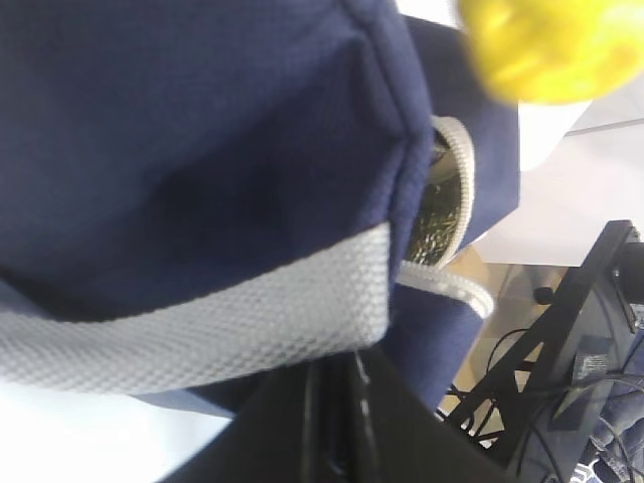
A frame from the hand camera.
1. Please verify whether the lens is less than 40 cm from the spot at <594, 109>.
No.
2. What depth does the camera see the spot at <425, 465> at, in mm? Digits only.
63
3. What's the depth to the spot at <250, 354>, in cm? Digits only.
9.0
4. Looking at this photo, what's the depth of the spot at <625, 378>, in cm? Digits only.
58.2
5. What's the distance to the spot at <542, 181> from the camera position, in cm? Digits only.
117.2
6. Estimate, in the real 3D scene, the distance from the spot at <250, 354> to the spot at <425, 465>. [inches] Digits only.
1.5
